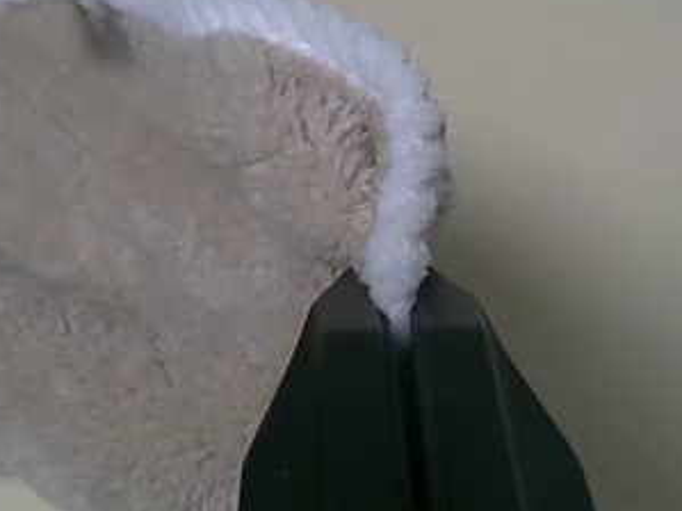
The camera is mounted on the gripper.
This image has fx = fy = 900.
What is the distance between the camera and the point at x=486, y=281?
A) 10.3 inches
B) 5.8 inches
A
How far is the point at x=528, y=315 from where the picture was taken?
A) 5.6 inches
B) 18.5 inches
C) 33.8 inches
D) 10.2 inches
D
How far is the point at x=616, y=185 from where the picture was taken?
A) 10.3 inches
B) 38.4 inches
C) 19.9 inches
A
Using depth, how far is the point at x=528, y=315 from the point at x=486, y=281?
0.6 inches
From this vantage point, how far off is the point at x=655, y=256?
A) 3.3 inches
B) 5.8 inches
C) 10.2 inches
C
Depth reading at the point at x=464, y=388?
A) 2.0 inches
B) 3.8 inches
B
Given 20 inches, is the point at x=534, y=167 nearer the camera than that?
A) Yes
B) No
A
